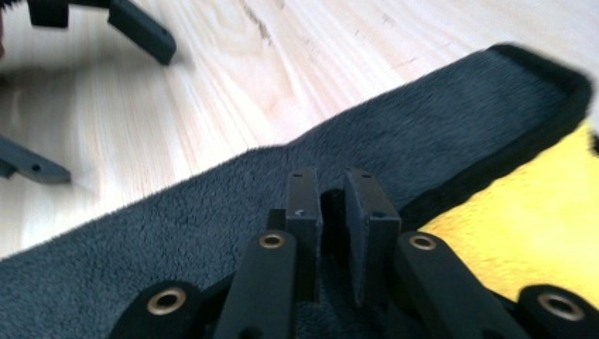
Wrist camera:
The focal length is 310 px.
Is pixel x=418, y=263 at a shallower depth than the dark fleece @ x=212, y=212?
yes
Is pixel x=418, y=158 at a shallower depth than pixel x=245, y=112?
yes
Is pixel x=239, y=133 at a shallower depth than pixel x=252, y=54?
yes
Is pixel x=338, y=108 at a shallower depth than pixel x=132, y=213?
no
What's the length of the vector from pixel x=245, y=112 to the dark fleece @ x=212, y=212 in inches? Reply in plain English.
2.7 inches or so.
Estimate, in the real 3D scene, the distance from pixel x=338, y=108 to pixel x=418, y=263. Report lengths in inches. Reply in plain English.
The distance is about 4.8 inches.
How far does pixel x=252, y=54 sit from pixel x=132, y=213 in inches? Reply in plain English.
5.0 inches
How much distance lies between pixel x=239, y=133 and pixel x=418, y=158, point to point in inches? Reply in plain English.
It's about 3.6 inches.
